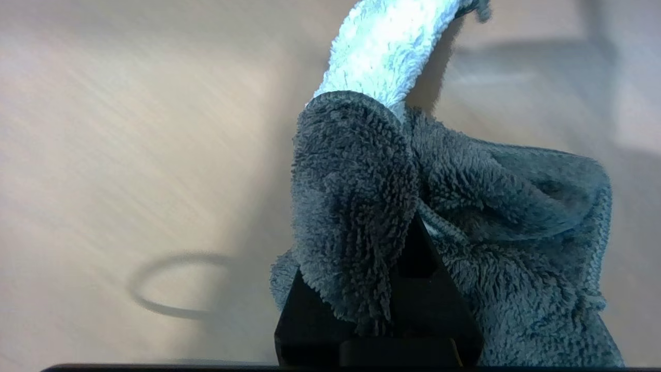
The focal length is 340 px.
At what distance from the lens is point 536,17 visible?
0.135 m

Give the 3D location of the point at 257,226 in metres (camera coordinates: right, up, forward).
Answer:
(-0.040, -0.022, 0.188)

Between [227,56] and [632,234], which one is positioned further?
[227,56]

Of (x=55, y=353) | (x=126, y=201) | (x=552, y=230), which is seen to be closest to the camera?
(x=552, y=230)

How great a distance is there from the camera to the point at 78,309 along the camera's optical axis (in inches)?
9.78

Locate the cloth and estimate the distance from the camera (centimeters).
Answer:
[440, 207], 14.0 centimeters

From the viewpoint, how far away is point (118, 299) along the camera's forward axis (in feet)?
0.767

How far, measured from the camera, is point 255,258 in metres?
0.192

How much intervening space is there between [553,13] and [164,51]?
0.185 metres

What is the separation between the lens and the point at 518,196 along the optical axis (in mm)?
130

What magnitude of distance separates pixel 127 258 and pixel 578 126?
10.31 inches

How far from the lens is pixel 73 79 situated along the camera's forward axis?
20.6 centimetres

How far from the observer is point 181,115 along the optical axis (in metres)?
0.188

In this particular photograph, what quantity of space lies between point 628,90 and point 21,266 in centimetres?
39.2

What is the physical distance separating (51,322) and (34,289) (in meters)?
0.029

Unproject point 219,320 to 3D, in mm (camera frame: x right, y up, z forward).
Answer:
(-69, -84, 210)

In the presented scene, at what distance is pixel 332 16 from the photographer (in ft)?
0.505

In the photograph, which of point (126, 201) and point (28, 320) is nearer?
point (126, 201)
